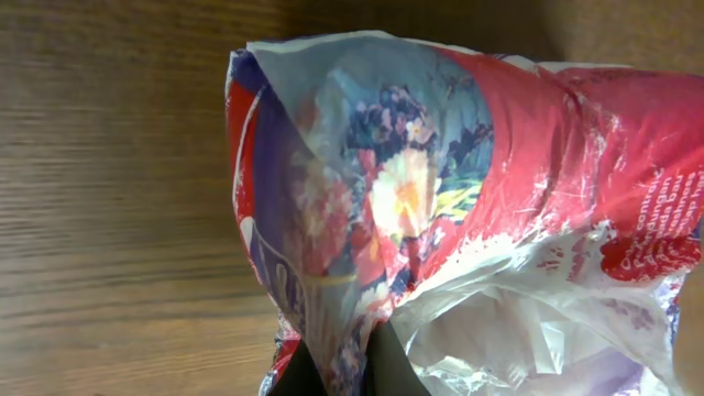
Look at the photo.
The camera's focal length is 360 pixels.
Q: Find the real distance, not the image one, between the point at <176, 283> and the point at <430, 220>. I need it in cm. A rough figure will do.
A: 9 centimeters.
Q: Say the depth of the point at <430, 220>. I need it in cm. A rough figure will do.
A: 7 centimeters.
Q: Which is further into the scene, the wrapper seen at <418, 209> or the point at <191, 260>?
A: The point at <191, 260>.
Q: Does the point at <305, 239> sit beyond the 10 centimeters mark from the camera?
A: No.
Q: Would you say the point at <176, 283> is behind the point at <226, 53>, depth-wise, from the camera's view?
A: Yes.
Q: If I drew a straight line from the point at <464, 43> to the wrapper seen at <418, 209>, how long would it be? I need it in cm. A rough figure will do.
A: 7 centimeters.
